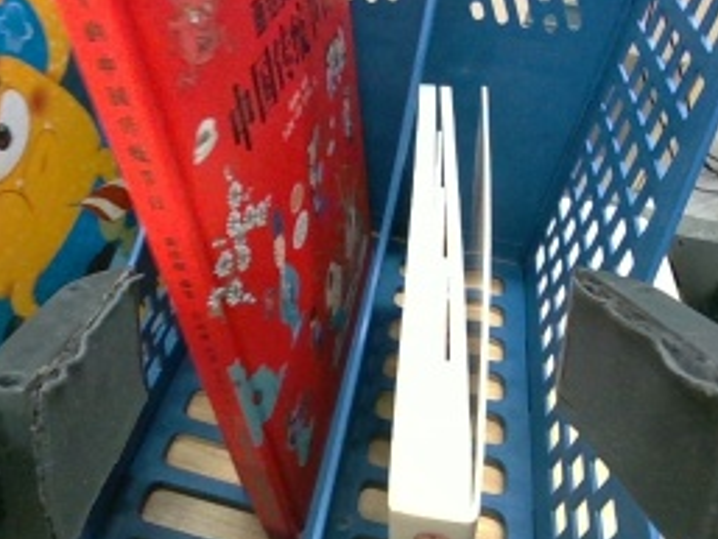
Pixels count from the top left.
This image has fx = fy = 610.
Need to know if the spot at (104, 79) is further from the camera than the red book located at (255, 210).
no
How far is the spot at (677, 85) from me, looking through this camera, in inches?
8.3 in
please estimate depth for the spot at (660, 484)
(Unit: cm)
8.0 cm
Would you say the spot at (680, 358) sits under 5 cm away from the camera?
no
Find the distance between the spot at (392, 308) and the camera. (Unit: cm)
32.1 cm
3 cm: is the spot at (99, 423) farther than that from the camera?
yes
